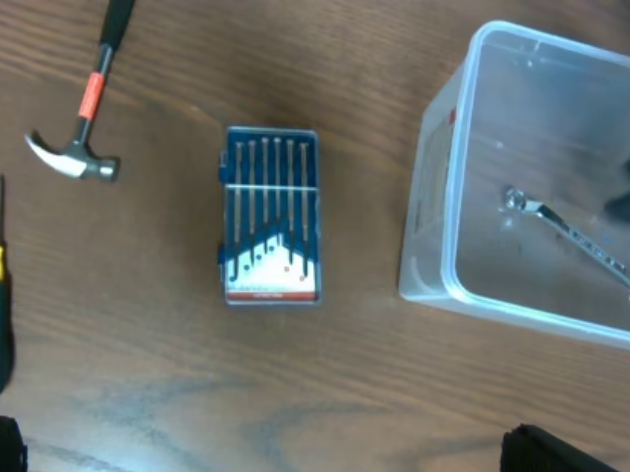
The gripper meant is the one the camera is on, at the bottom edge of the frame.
<question>left or right of the jaws: the container near (551, 107)</question>
<answer>right</answer>
<question>Is the hammer at a distance of less than 20 cm from the tips of the gripper fingers? (Y/N)</question>
<answer>N</answer>
<question>how much further does the gripper need to advance to be level with the container near (551, 107)
(in centimetres) Number only.</question>
<answer>32.9</answer>
